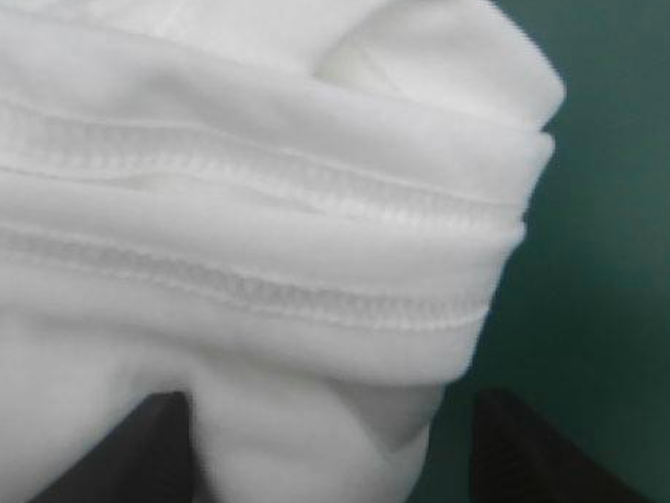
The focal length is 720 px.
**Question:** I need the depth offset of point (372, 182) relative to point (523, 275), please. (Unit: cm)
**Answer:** -3.0

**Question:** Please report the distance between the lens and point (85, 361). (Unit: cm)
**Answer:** 11.6

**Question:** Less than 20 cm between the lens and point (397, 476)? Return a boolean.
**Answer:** True

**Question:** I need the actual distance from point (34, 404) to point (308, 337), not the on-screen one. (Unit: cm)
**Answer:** 4.6

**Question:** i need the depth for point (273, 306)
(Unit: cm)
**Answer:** 11.2

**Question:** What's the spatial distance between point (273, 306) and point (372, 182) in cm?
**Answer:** 2.5

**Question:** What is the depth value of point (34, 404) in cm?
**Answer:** 11.6

